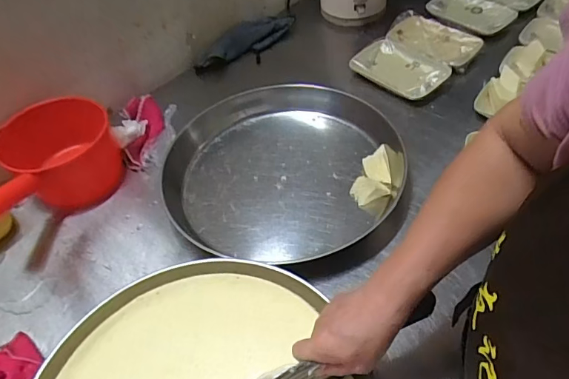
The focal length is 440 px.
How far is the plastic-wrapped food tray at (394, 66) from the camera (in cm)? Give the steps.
Edge pixels: (357, 53), (439, 87)
Physical size ≈ 18.2 cm
Size in the image = sqrt((439 - 357)^2 + (87 - 53)^2) = 89 px
Depth = focal length * physical size / size in the image = 440 * 18.2 / 89 = 90.0 cm
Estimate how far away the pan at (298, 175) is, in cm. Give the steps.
Edge pixels: (162, 175), (408, 175)
Physical size ≈ 41.5 cm
Size in the image = 408 - 162 = 246 px
Depth = focal length * physical size / size in the image = 440 * 41.5 / 246 = 74.2 cm
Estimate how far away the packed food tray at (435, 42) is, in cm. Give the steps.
Edge pixels: (392, 25), (475, 57)
Physical size ≈ 19.3 cm
Size in the image = sqrt((475 - 392)^2 + (57 - 25)^2) = 89 px
Depth = focal length * physical size / size in the image = 440 * 19.3 / 89 = 95.4 cm
